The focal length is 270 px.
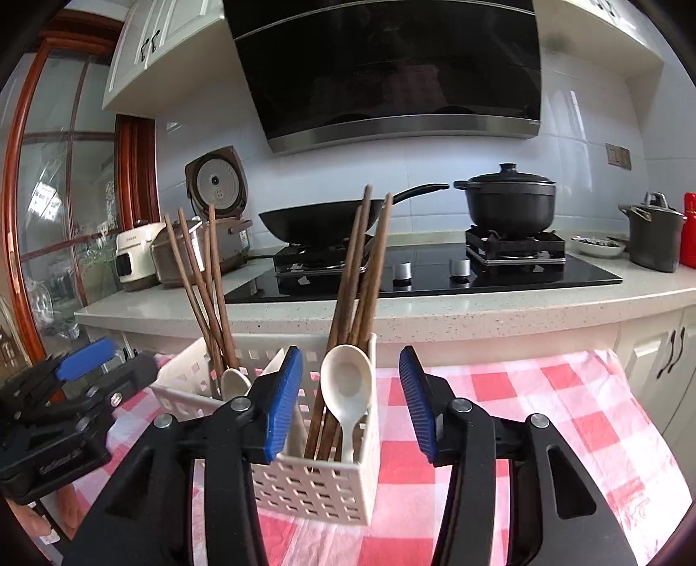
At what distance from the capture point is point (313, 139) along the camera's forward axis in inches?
30.06

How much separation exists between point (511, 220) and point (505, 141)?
488 mm

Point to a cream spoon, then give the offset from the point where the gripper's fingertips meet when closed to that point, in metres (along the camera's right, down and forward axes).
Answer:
(346, 387), offset (-0.003, 0.028, 0.037)

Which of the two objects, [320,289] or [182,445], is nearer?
[182,445]

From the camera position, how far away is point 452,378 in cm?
33.9

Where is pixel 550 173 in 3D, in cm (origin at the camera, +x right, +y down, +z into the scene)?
(73.5, -41.7, 71.1)

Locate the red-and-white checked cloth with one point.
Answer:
(521, 418)

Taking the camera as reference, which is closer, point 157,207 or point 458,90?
point 458,90

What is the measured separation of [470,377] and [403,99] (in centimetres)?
74.0

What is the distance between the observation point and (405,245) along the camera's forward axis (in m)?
0.821

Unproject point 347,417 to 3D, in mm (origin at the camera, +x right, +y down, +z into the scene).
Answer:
(-1, 88, 168)

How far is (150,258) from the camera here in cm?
76.2

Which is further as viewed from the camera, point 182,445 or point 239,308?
point 239,308

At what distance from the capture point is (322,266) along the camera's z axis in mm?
596

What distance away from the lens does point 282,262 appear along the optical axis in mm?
600

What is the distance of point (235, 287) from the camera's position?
0.600 meters

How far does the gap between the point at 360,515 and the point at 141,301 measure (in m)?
0.781

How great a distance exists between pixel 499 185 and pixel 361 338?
0.475 meters

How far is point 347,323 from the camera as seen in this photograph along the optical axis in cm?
17.9
